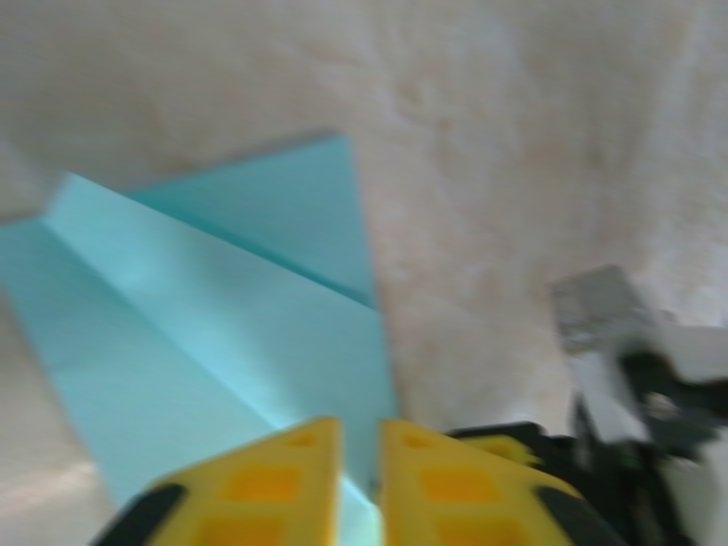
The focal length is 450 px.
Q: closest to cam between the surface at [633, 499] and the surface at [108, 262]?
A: the surface at [108, 262]
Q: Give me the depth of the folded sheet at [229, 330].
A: 13.0 cm
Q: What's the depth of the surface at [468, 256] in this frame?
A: 19.4 cm
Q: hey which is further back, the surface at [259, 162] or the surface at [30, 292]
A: the surface at [259, 162]
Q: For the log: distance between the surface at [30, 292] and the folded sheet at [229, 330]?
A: 4.9 cm
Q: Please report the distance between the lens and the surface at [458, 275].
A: 19.3 cm
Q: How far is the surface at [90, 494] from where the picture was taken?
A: 11.4 cm
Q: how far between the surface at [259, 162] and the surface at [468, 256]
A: 10.4 cm
